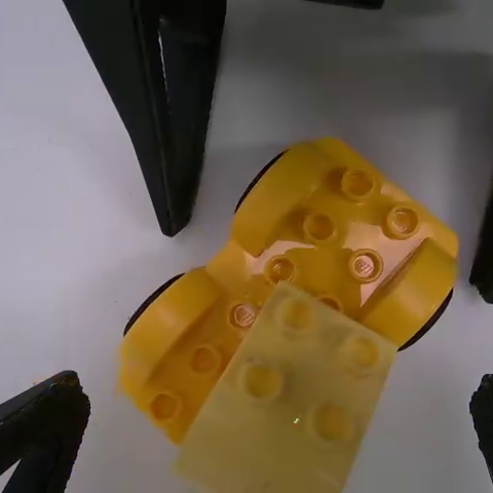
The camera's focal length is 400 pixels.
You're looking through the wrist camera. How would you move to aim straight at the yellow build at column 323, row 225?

For the TCP to aim directly at the yellow build at column 323, row 225, the required in-plane correction is 13 millimetres right and 30 millimetres up.

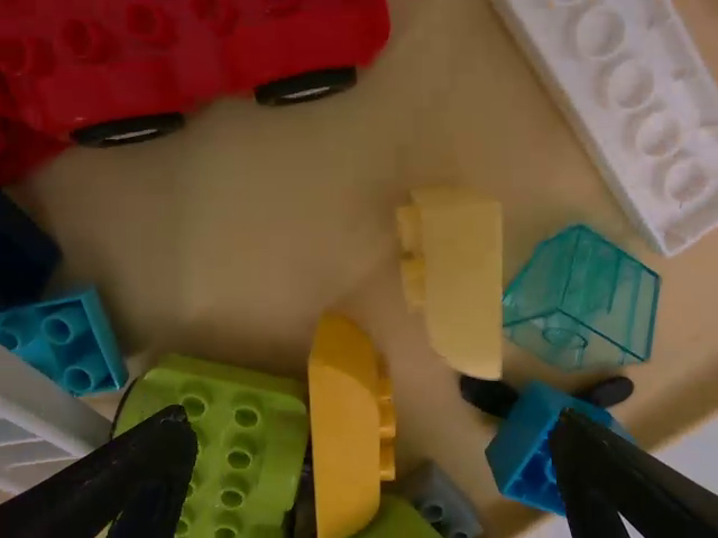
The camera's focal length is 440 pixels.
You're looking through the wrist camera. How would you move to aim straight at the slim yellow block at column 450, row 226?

For the TCP to aim directly at the slim yellow block at column 450, row 226, the required in-plane correction is 20 millimetres right and 35 millimetres up.

